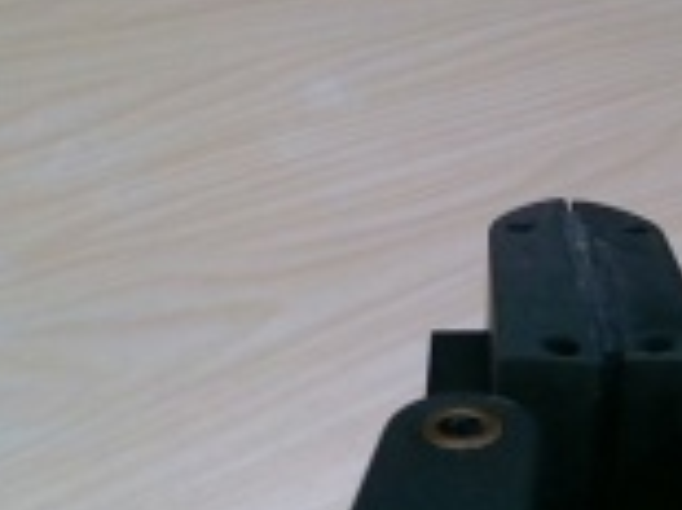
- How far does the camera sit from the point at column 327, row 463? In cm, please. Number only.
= 27
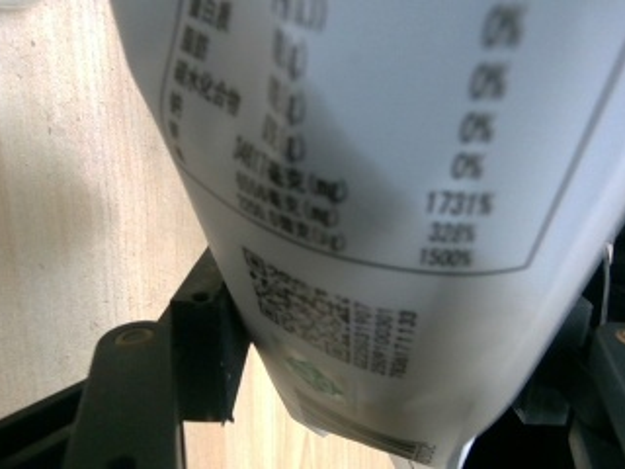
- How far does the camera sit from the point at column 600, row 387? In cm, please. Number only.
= 7
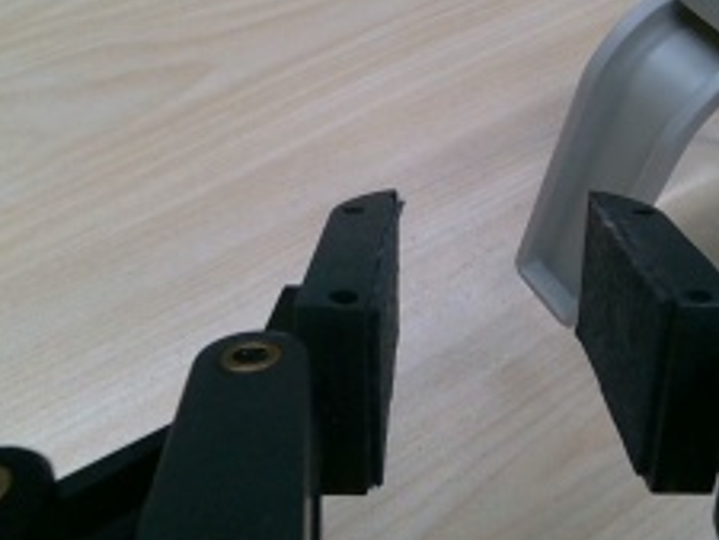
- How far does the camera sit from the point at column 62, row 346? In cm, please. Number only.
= 18
